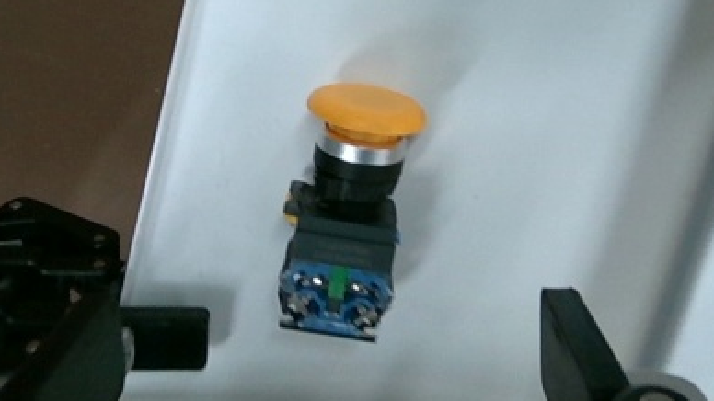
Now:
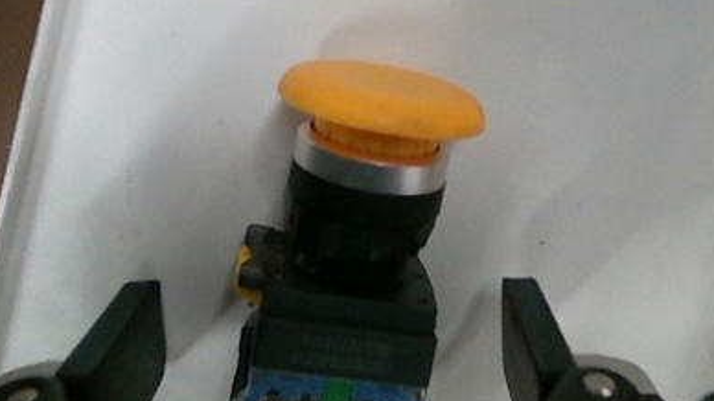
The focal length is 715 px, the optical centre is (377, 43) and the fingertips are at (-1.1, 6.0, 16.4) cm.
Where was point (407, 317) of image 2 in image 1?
[380, 235]
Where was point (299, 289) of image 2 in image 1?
[318, 217]
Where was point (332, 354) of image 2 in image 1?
[336, 253]
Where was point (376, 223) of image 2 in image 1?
[362, 180]
